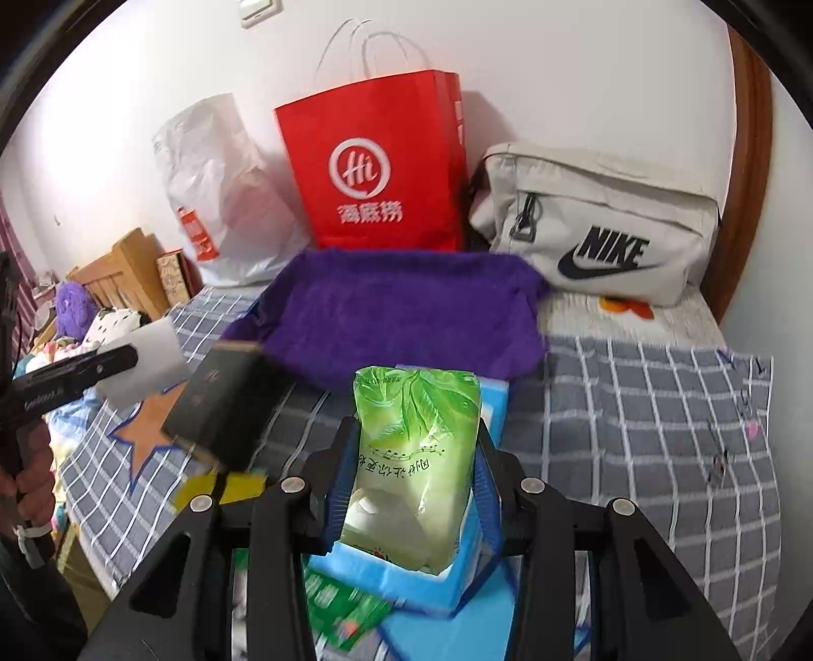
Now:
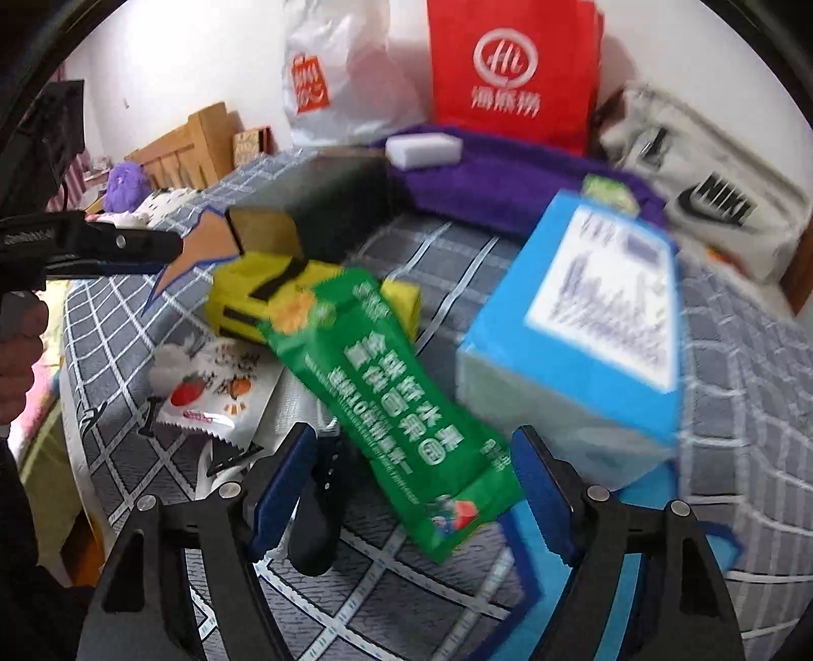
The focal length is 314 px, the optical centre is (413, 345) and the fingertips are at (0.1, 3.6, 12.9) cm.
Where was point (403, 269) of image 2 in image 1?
[296, 452]
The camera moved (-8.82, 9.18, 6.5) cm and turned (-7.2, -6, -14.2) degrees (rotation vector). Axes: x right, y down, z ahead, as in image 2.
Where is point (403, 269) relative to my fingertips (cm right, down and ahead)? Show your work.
Match in image 1: (296, 452)
Lens distortion: too large to triangulate
Depth by eye ≈ 21.5 cm
Right of the camera ≈ -0.7 cm
Down from the camera ≈ -5.4 cm
Offset = (right, down, depth) − fingertips = (-0.7, -5.4, 21.5) − (0.1, 3.6, 12.9) = (-0.8, -9.0, 8.6) cm
Is that point where the fingertips would close? no
